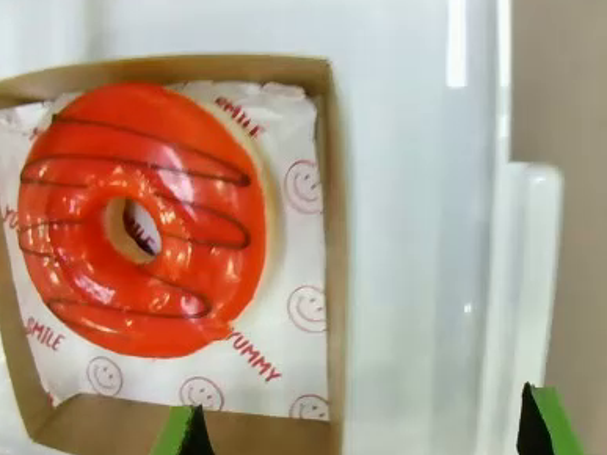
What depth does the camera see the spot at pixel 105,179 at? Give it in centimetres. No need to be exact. 17 cm
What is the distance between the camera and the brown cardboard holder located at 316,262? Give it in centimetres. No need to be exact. 19 cm
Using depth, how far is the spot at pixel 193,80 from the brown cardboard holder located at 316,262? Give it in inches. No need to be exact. 3 in
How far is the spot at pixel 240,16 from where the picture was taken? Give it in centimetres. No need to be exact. 19 cm
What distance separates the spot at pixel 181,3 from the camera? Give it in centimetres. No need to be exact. 19 cm
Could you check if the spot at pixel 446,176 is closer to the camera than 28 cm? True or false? true
